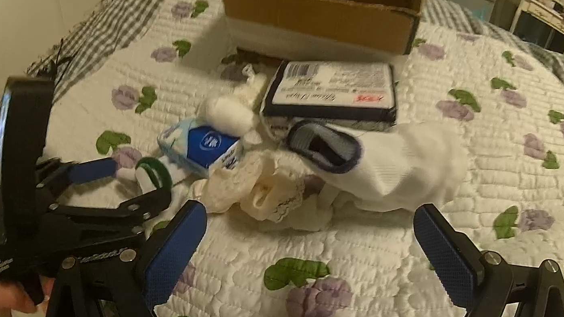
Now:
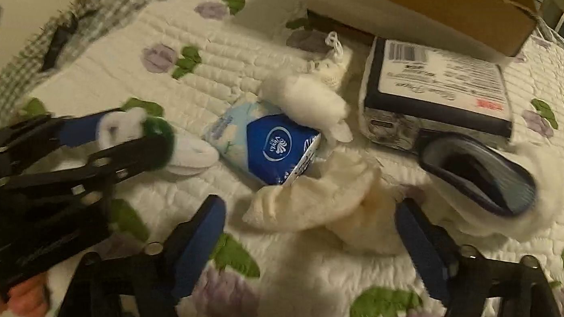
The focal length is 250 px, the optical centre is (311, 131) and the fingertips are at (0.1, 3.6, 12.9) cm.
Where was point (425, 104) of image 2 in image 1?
[308, 107]
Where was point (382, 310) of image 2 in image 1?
[292, 277]
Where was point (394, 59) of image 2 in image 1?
[290, 77]
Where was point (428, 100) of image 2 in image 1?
[310, 104]
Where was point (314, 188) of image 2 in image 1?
[223, 176]
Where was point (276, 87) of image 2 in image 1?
[204, 108]
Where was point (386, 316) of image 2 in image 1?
[296, 281]
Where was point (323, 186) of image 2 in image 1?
[228, 173]
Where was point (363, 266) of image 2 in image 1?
[279, 243]
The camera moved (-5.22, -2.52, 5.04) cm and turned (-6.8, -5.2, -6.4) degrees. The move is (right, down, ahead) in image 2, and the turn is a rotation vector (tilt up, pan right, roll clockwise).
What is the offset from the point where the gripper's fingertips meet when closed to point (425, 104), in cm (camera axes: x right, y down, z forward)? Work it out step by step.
Same point in image 1: (308, 107)
Lens distortion: too large to triangulate
Depth by eye ≈ 14.4 cm
Right of the camera ≈ 7.2 cm
Down from the camera ≈ -1.7 cm
Offset = (right, down, depth) - fingertips = (7.2, -1.7, 14.4) - (0.1, 3.6, 12.9) = (7.1, -5.3, 1.5) cm
Between the fingers? no
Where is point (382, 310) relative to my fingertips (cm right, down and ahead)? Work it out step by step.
Same point in image 1: (292, 277)
Lens distortion: too large to triangulate
Depth by eye ≈ 11.9 cm
Right of the camera ≈ 4.4 cm
Down from the camera ≈ 10.9 cm
Offset = (right, down, depth) - fingertips = (4.4, 10.9, 11.9) - (0.1, 3.6, 12.9) = (4.3, 7.3, -1.0) cm
Between the fingers? no
